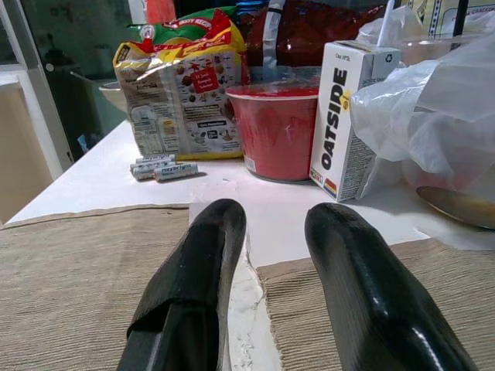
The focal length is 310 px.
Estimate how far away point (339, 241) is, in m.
0.078
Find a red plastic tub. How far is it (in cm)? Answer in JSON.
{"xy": [275, 114], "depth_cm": 28.1}
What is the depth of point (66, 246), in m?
0.234
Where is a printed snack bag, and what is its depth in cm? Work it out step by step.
Location: (174, 85)
Endpoints: (127, 113), (247, 78)
Span in pixels = sqrt((247 - 127)**2 + (113 - 78)**2) = 125 px
Actual span ~ 15.3 cm
Distance from the camera = focal length * actual span / span in pixels = 310 * 15.3 / 125 = 37.9 cm
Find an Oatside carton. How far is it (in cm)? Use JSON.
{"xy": [354, 65], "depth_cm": 21.7}
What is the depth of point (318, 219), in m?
0.094
